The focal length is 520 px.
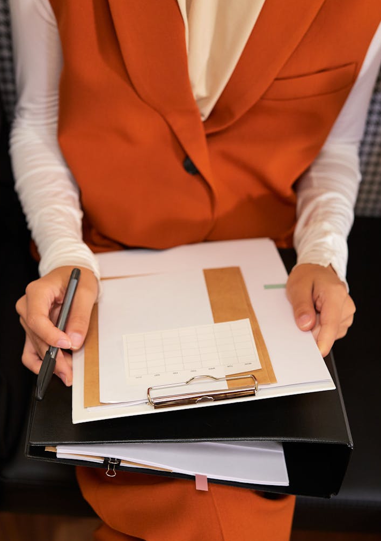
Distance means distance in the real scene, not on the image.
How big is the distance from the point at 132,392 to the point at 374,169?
0.78 m

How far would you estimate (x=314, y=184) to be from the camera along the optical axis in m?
0.94

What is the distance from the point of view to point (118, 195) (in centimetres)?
87

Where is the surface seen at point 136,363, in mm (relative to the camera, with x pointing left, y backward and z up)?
(67, -644, -114)

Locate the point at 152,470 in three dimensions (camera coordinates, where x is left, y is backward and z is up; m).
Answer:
(0.05, -0.66, -0.25)

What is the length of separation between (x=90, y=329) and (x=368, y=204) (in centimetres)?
77

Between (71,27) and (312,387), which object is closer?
(312,387)

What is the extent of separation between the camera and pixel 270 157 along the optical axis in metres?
0.87

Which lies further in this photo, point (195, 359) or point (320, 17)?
point (320, 17)

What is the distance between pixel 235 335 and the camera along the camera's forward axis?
2.23 feet

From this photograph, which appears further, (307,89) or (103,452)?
(307,89)

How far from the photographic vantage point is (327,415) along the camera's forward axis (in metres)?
0.63

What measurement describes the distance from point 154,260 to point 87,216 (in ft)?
0.49

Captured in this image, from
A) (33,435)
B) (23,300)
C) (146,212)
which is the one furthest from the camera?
(146,212)

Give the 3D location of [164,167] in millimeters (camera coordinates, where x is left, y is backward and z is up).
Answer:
(42, -854, 168)

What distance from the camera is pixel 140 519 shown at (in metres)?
0.72

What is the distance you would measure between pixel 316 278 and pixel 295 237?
18cm

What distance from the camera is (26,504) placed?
0.87m

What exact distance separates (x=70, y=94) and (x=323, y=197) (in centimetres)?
45

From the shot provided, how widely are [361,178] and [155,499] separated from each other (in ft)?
2.58

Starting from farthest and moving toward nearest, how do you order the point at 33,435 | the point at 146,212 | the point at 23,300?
1. the point at 146,212
2. the point at 23,300
3. the point at 33,435

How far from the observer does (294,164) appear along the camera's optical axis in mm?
900

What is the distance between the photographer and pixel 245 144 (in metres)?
0.87
